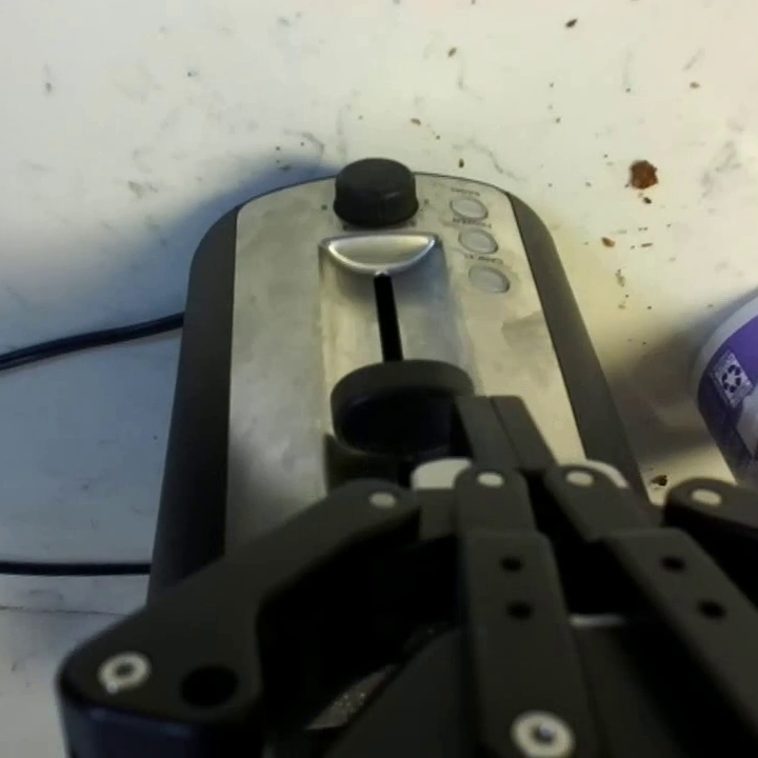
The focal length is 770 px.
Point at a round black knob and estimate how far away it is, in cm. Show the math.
Pixel: (373, 185)
Edges: (335, 192), (415, 192)
Apparent span = 415 − 335 = 80 px
Actual span ≈ 2.7 cm
Distance = focal length × actual span ÷ apparent span = 770 × 2.7 ÷ 80 = 26.0 cm
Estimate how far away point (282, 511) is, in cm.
18.4
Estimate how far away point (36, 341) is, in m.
0.352
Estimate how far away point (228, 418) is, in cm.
21.1
